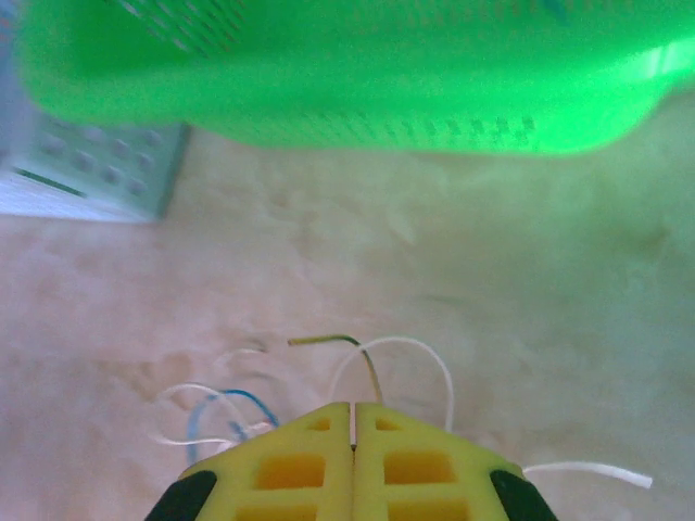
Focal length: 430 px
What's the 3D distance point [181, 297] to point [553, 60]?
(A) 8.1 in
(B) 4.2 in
A
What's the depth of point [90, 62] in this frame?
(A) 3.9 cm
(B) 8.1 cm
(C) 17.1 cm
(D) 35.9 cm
C
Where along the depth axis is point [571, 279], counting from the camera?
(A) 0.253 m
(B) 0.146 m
B
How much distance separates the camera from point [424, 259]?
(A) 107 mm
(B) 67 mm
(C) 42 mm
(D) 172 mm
D
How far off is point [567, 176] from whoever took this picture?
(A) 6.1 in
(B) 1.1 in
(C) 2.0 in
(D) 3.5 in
A
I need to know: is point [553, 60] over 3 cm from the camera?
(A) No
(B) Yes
B
